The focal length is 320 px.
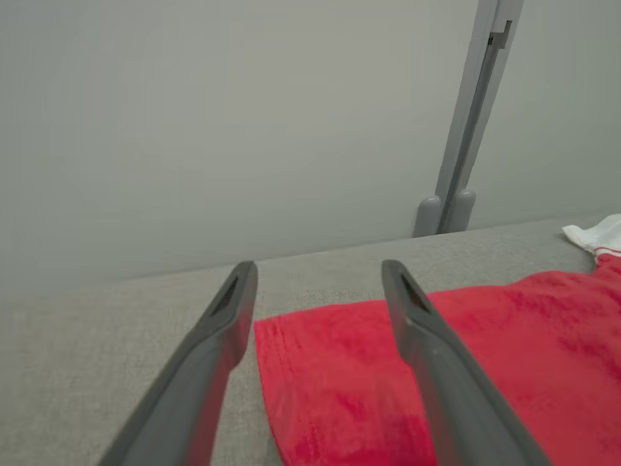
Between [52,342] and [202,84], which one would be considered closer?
[52,342]

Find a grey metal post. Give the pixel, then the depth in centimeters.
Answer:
(464, 129), 50.0 centimeters

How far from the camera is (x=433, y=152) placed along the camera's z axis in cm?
50.7

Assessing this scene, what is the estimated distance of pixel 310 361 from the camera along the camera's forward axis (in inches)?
6.58

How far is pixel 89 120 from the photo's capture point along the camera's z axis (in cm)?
40.3

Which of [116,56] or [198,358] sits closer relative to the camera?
[198,358]

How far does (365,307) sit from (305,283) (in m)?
0.060

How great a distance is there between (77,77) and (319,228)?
0.374m

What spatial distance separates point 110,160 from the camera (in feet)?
1.426

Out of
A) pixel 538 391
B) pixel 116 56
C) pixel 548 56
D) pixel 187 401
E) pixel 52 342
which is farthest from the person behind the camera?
pixel 548 56

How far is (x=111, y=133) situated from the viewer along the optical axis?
1.363ft

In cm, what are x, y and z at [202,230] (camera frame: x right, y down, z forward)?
(-17.1, -0.3, 51.5)

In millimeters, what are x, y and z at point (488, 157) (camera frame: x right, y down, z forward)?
(310, -131, 537)

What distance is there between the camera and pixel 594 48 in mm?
445

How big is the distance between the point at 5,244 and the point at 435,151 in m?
0.678

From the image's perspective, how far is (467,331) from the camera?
178 mm

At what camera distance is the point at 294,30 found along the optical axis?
1.251 feet

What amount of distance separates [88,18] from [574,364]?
20.36 inches
